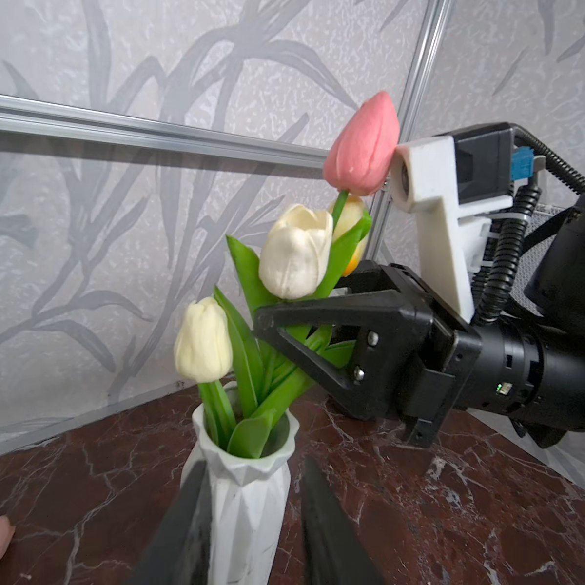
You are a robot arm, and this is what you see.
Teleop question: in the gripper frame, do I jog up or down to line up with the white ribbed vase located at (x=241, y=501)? down
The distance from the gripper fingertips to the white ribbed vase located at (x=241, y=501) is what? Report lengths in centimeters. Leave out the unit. 13.1
